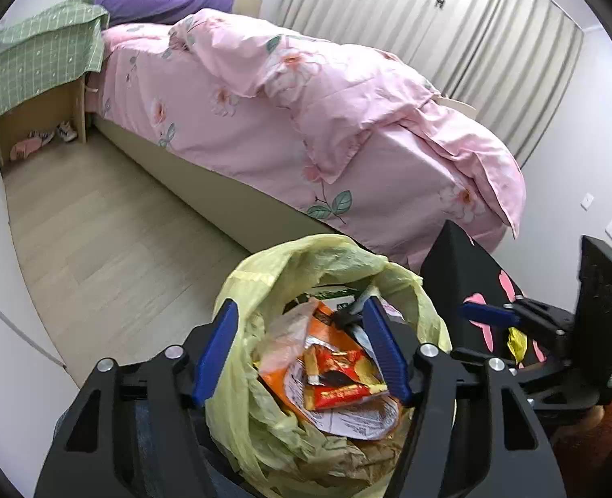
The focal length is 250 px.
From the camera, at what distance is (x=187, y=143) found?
66.0 cm

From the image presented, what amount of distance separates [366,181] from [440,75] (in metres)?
1.887

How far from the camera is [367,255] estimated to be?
0.874ft

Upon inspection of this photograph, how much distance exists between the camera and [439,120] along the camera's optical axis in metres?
0.421

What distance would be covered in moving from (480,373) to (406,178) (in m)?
0.457

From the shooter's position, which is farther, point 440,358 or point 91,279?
point 91,279

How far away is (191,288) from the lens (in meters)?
0.693

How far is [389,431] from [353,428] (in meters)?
0.032

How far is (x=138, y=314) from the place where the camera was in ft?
1.880

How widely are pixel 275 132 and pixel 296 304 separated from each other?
0.427m

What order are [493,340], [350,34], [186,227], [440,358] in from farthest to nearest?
1. [350,34]
2. [186,227]
3. [493,340]
4. [440,358]

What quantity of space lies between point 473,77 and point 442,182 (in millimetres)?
1911

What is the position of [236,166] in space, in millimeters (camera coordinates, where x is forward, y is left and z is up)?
(621, 184, 220)

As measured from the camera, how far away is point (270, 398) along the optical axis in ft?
0.443

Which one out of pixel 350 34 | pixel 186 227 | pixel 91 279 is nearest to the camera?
pixel 91 279

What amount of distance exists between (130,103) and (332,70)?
866mm

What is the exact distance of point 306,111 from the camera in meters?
0.387

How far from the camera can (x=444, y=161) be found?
433mm

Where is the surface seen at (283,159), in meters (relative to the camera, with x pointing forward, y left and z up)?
(0.549, 0.051, 0.208)

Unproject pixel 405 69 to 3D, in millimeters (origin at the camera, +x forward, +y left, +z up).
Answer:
(449, -245, 430)

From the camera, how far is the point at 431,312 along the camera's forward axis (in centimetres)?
23.5

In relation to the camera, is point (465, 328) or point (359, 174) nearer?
point (465, 328)
